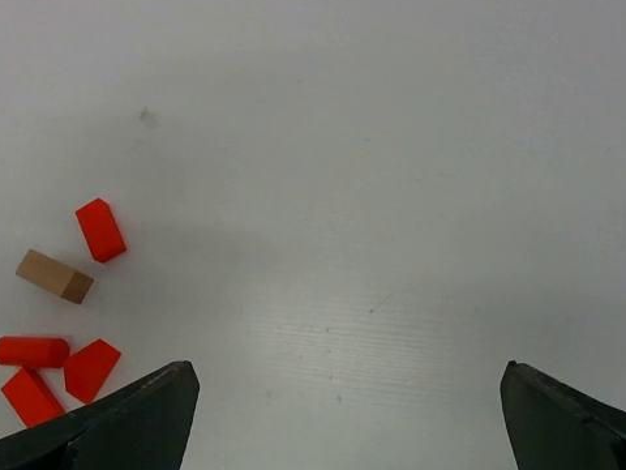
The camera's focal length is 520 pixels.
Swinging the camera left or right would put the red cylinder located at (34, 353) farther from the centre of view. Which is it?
right
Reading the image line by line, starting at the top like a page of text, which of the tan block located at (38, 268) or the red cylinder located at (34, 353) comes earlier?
the tan block
